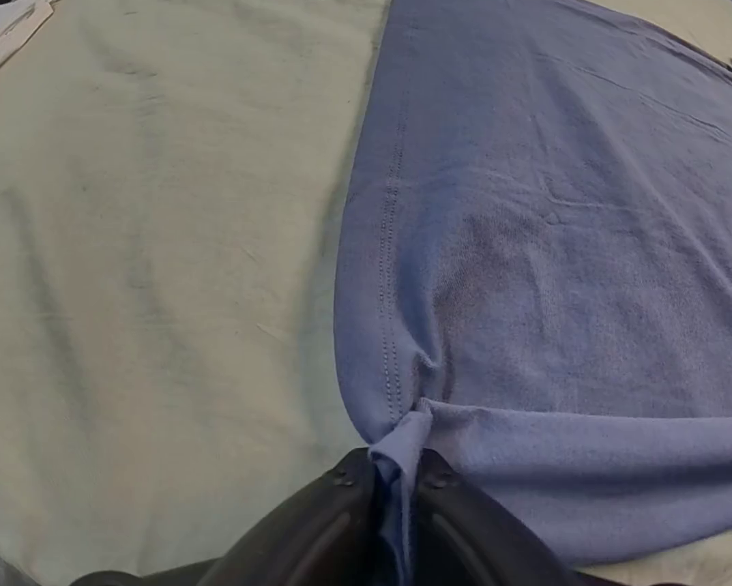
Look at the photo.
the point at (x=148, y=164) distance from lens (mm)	168
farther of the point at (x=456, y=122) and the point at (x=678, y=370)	point at (x=456, y=122)
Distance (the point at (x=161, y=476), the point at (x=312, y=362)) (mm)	69
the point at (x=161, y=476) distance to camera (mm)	115
